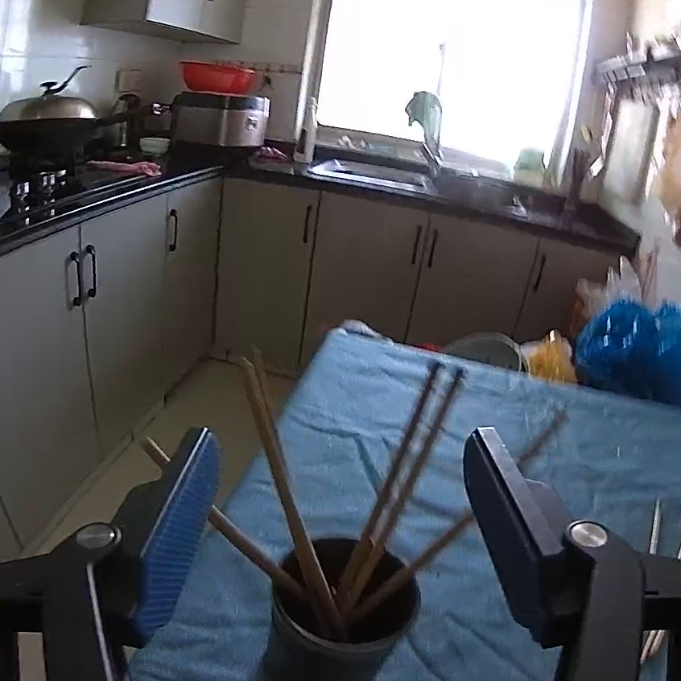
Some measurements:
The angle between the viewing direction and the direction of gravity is 63°.
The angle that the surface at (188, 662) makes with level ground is 0°.
